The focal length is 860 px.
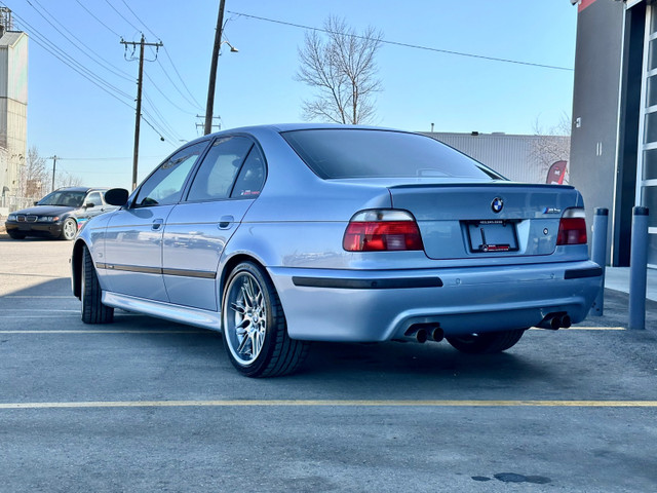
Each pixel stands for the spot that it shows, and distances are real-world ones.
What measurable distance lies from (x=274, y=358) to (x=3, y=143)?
72662mm

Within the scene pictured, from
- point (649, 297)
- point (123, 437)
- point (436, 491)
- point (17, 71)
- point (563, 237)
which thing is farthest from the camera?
point (17, 71)

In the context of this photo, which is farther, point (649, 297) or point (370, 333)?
point (649, 297)

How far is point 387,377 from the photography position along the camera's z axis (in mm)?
5004

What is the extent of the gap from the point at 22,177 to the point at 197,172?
75.7m

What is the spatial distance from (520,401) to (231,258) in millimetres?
1832

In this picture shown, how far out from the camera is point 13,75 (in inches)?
2982

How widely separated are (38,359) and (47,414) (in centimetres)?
148

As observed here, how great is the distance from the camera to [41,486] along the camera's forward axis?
119 inches

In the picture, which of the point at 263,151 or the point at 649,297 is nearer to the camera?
the point at 263,151

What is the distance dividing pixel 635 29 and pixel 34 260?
10876 mm

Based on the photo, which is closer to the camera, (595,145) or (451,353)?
(451,353)

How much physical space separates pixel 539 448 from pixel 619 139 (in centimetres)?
1151

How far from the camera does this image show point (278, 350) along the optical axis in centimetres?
471

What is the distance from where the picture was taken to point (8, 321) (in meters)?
7.16

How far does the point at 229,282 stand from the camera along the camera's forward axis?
5.05 metres

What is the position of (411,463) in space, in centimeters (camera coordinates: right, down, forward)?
(32, 84, 332)

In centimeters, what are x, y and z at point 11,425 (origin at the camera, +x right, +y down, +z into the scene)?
(-143, 81, 387)

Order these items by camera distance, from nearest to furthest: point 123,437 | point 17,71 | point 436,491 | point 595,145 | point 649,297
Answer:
point 436,491 → point 123,437 → point 649,297 → point 595,145 → point 17,71

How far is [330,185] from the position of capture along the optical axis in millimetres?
4539

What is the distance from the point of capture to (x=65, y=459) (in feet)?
11.0

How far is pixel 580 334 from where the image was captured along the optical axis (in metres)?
6.66

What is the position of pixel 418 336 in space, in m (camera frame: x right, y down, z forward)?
(0.45, 0.45, 4.33)
